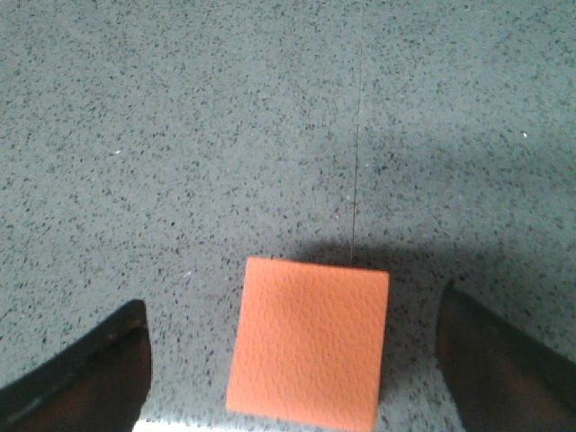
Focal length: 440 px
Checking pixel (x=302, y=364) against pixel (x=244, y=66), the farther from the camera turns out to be pixel (x=244, y=66).
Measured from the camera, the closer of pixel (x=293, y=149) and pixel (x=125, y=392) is pixel (x=125, y=392).
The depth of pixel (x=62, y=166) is 11.5 inches.
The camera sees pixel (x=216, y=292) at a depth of 9.9 inches.
